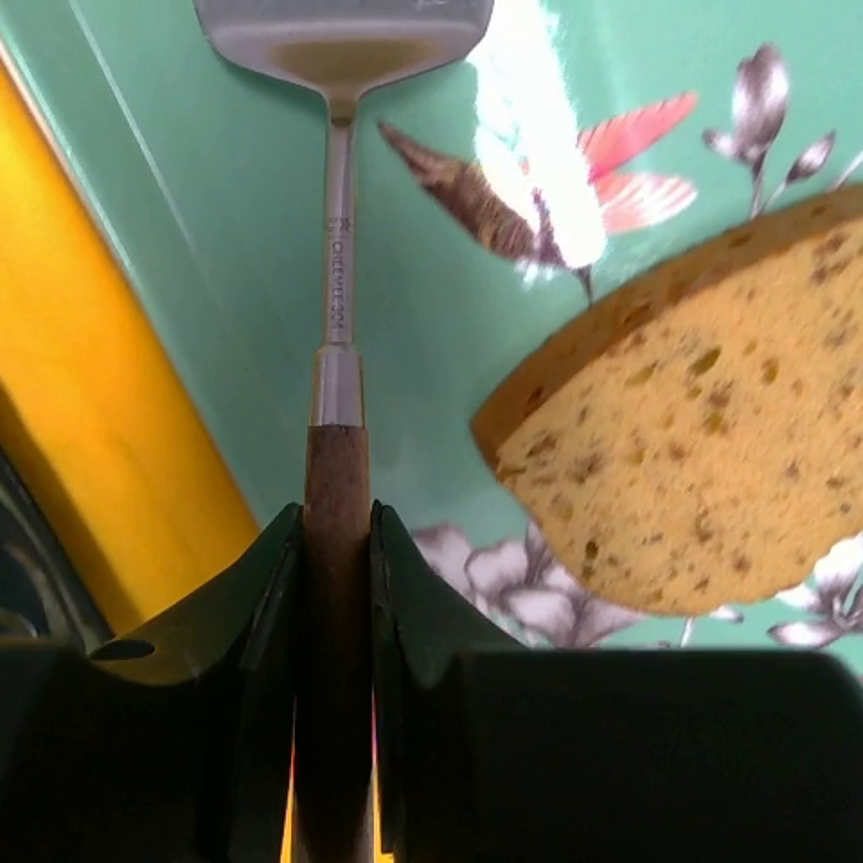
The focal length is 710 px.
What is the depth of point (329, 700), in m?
0.108
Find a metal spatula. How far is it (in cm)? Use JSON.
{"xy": [340, 49], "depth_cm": 13.8}
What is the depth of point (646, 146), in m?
0.155
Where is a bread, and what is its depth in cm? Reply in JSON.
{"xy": [739, 409], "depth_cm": 15.4}
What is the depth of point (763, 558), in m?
0.170
